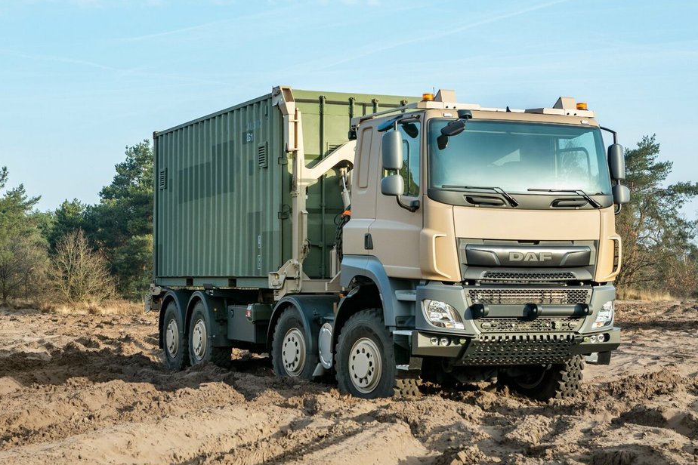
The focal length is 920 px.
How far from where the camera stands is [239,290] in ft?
45.2

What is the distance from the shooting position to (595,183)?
31.7ft

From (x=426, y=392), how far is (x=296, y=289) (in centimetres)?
211

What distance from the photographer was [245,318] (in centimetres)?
1317

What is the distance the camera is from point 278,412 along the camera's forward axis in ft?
28.8

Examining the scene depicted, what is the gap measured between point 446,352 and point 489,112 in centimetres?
252

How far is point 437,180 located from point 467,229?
57cm

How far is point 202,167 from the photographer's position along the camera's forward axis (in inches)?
581

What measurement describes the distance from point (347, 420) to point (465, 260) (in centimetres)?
202

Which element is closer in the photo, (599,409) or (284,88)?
(599,409)

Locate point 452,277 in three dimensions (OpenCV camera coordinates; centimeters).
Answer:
(101, 44, 899)

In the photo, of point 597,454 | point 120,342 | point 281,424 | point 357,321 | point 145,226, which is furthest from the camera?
point 145,226

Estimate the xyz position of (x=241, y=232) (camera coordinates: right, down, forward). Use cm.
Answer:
(-154, -1, 1325)

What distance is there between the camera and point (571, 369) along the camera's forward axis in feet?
35.1

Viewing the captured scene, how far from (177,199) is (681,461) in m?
10.8

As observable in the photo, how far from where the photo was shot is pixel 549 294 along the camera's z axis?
934 centimetres

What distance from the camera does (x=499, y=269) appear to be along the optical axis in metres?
9.17

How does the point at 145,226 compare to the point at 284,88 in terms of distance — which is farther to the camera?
the point at 145,226

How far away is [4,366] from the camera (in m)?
15.2

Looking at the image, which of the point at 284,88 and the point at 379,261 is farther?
the point at 284,88

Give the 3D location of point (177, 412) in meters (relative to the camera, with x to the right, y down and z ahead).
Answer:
(-1.66, 1.74, 8.90)

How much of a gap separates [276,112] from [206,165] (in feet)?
9.25

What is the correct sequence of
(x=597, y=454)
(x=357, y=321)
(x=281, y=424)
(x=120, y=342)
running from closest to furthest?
(x=597, y=454) → (x=281, y=424) → (x=357, y=321) → (x=120, y=342)
